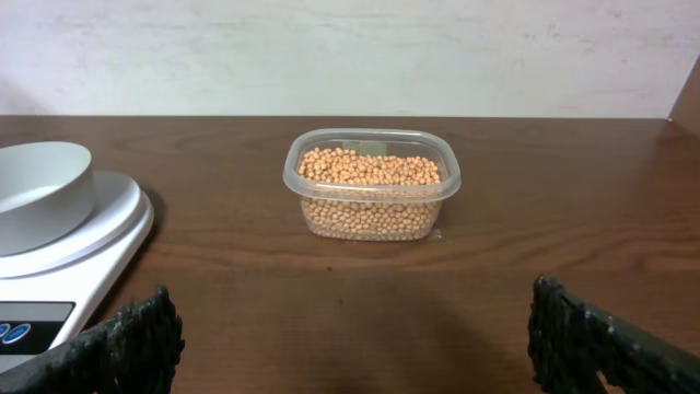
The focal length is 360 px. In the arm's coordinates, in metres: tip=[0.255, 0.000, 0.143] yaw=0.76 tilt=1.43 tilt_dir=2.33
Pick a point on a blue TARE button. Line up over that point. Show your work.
Blue TARE button: pixel (20, 329)
Where the gripper would land: below the image
Offset right in the image ≈ -0.224 m
Offset up in the image ≈ 0.090 m
Image right, in the arm's axes = (cos(yaw), sin(yaw)) = (cos(0.76), sin(0.76)) = (0.725, 0.689)
Image up, in the arm's axes = (-sin(yaw), cos(yaw)) = (-0.689, 0.725)
Move = offset right × image right + offset up × image up = -0.224 × (0.725, 0.689) + 0.090 × (-0.689, 0.725) = (-0.224, -0.089) m
Target = tip + move = (0.255, 0.000) + (-0.224, -0.089) = (0.031, -0.089) m
Distance to move = √((-0.224)² + (-0.089)²) = 0.241 m
Already lined up (within 0.02 m)? 0.241 ≥ 0.02, so no
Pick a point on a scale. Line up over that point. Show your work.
Scale: pixel (59, 277)
Where the gripper would land: below the image
Offset right in the image ≈ -0.228 m
Offset up in the image ≈ 0.136 m
Image right, in the arm's axes = (cos(yaw), sin(yaw)) = (cos(0.76), sin(0.76)) = (0.725, 0.689)
Image up, in the arm's axes = (-sin(yaw), cos(yaw)) = (-0.689, 0.725)
Move = offset right × image right + offset up × image up = -0.228 × (0.725, 0.689) + 0.136 × (-0.689, 0.725) = (-0.259, -0.058) m
Target = tip + move = (0.255, 0.000) + (-0.259, -0.058) = (-0.004, -0.058) m
Distance to move = √((-0.259)² + (-0.058)²) = 0.265 m
Already lined up (within 0.02 m)? 0.265 ≥ 0.02, so no
